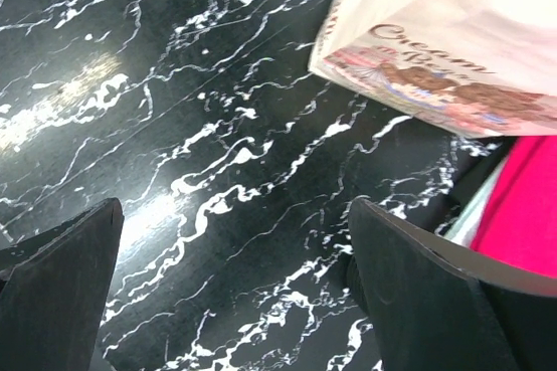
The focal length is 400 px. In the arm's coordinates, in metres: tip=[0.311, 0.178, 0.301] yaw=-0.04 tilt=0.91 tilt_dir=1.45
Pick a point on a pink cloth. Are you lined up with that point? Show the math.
Pink cloth: at (518, 227)
Going straight down, the gripper lands at: (210, 183)
Error right in the image ≈ 0.316 m
Error up in the image ≈ -0.048 m
Image right, in the arm's axes = (cos(yaw), sin(yaw)) = (cos(-0.04), sin(-0.04)) = (0.999, -0.040)
Image up, in the arm's axes = (-sin(yaw), cos(yaw)) = (0.040, 0.999)
Move = error right × image right + error up × image up = 0.316 × (0.999, -0.040) + (-0.048) × (0.040, 0.999) = (0.314, -0.061) m
Target = tip + move = (0.311, 0.178) + (0.314, -0.061) = (0.625, 0.117) m
Length of the move = √(0.314² + (-0.061)²) = 0.320 m
Lined up (within 0.02 m)? 0.320 ≥ 0.02, so no
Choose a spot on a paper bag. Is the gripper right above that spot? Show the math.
Paper bag: at (439, 30)
Going straight down, the gripper lands at: (210, 183)
Error right in the image ≈ 0.133 m
Error up in the image ≈ 0.097 m
Image right, in the arm's axes = (cos(yaw), sin(yaw)) = (cos(-0.04), sin(-0.04)) = (0.999, -0.040)
Image up, in the arm's axes = (-sin(yaw), cos(yaw)) = (0.040, 0.999)
Move = error right × image right + error up × image up = 0.133 × (0.999, -0.040) + 0.097 × (0.040, 0.999) = (0.137, 0.092) m
Target = tip + move = (0.311, 0.178) + (0.137, 0.092) = (0.448, 0.270) m
Length of the move = √(0.137² + 0.092²) = 0.165 m
Lined up (within 0.02 m)? 0.165 ≥ 0.02, so no
